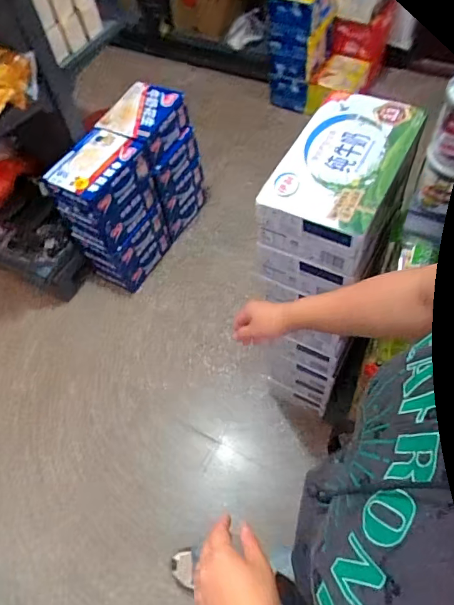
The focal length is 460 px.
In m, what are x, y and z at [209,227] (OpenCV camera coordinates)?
(-0.072, -0.311, 1.928)

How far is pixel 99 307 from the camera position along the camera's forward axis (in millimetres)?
1731

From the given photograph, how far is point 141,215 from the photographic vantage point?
1.631 m

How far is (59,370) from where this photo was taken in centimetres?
163.1

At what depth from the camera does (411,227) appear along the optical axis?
2.380 feet

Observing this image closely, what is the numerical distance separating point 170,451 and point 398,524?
133.7cm

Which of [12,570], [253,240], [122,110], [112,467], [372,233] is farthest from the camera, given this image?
[253,240]

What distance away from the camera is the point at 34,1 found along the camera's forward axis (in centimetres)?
129.2

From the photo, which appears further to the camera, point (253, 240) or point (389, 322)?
point (253, 240)

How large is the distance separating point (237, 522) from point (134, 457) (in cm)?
39.9

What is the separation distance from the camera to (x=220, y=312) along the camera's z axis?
1.749 metres

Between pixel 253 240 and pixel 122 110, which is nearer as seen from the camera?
pixel 122 110

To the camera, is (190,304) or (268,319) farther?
(190,304)

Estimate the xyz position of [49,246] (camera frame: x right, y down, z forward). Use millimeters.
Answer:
(-633, -199, 1646)

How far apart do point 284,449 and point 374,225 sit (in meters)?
0.887

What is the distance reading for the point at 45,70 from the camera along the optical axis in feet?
4.814

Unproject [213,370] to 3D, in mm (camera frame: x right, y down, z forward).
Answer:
(-46, 232, 1569)

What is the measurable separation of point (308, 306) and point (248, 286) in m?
1.157

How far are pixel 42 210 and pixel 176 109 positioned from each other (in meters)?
0.572

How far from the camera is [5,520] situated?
137.5cm

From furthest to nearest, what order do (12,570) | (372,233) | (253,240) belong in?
1. (253,240)
2. (12,570)
3. (372,233)

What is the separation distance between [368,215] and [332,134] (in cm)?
21.0

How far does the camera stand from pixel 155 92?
164.4 centimetres
